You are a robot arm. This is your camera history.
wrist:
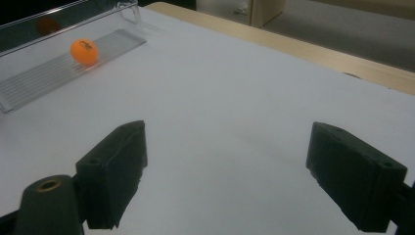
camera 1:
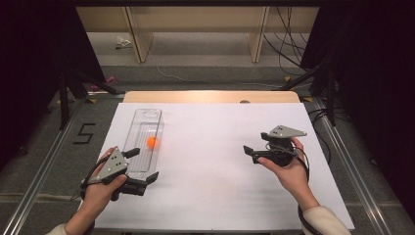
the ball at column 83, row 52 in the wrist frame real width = 38 mm.
